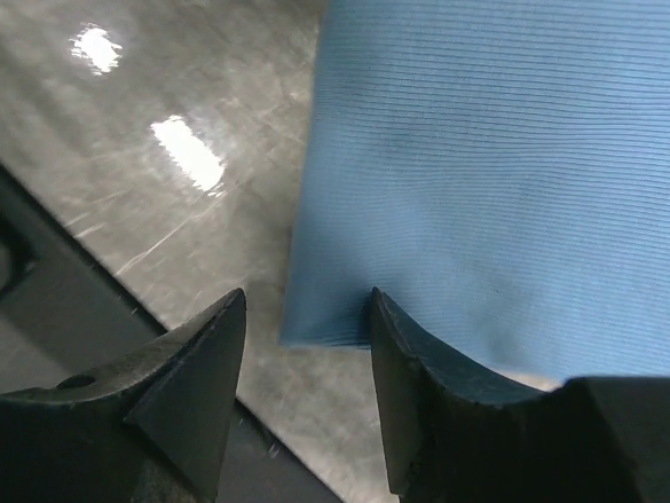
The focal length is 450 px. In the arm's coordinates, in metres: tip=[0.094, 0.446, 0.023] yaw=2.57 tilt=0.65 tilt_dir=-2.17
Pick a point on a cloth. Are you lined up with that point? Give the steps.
Cloth: at (491, 173)
Going straight down, the gripper lands at: (305, 302)
Error right in the image ≈ 0.058 m
Error up in the image ≈ 0.043 m
Image right, in the arm's axes = (cos(yaw), sin(yaw)) = (cos(2.57), sin(2.57)) = (-0.841, 0.541)
Image up, in the arm's axes = (-sin(yaw), cos(yaw)) = (-0.541, -0.841)
Move = error right * image right + error up * image up = 0.058 * (-0.841, 0.541) + 0.043 * (-0.541, -0.841) = (-0.072, -0.005) m
Goal = tip + move = (0.094, 0.446) + (-0.072, -0.005) = (0.022, 0.441) m
Distance to move = sqrt((-0.072)^2 + (-0.005)^2) = 0.072 m
Lined up (within 0.02 m)? 0.072 >= 0.02, so no
